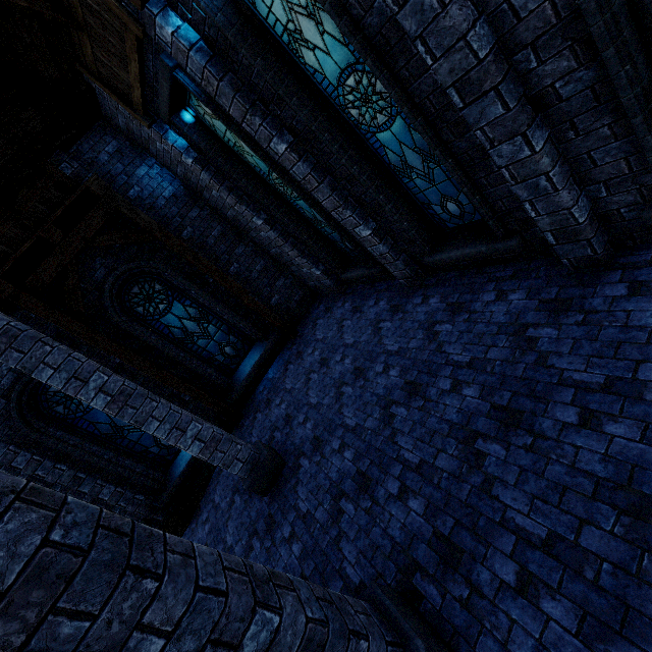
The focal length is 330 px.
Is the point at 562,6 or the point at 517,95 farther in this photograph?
the point at 517,95

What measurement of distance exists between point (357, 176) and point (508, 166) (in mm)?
2209

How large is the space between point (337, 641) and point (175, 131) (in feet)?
28.1

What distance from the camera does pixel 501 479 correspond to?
3.22 m

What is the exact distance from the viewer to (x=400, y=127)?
4230 millimetres

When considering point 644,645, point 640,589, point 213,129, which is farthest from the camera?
point 213,129

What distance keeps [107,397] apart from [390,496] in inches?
171

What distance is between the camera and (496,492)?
3189 millimetres

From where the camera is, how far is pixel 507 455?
10.9ft

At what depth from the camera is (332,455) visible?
5348 millimetres

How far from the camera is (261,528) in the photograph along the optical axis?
563cm

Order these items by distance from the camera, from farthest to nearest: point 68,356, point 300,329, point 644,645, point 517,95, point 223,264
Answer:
point 300,329
point 223,264
point 68,356
point 517,95
point 644,645

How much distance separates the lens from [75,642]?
1551mm

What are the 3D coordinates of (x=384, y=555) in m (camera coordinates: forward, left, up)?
(3.67, -0.66, -2.58)

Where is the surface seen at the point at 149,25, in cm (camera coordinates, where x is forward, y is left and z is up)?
(439, 238, 404)

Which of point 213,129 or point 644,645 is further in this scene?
point 213,129

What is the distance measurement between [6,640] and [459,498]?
3466 mm

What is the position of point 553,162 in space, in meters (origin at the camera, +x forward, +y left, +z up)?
(3.14, -2.19, 1.57)

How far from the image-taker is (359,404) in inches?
221

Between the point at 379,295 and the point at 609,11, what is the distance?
542 cm

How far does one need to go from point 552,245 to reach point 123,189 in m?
9.09

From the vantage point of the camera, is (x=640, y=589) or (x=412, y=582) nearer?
(x=640, y=589)

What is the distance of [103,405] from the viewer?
4.92 m
